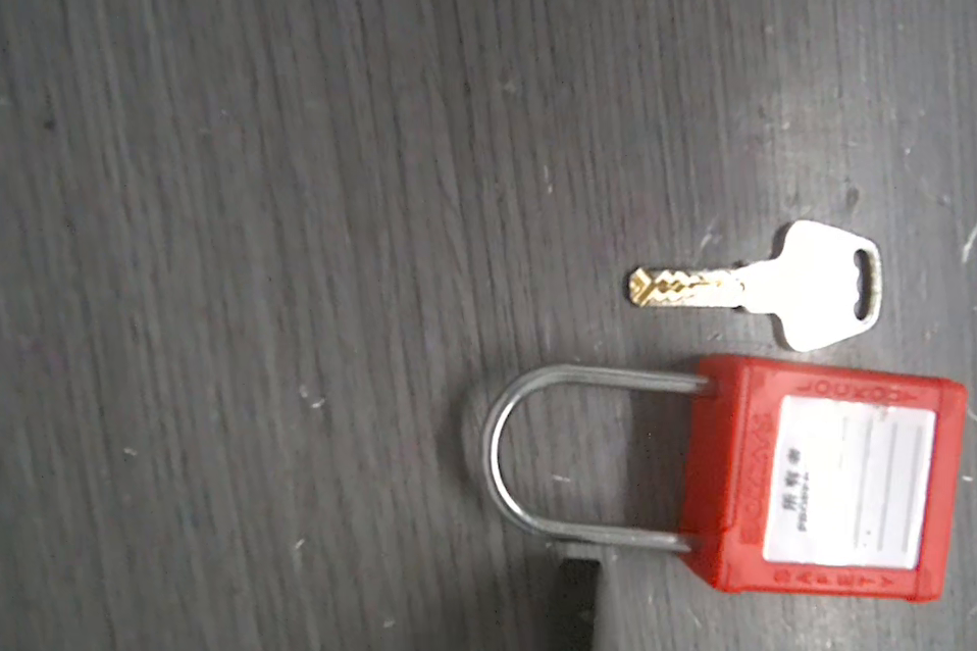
Q1. With pixel x increasing to the right, is the image centre's x minus the red padlock at (824, 456)'s x-coordinate negative or positive?
A1. negative

Q2. Does the red padlock at (824, 456) appear somewhere other than right of the photo's centre?
A2. no

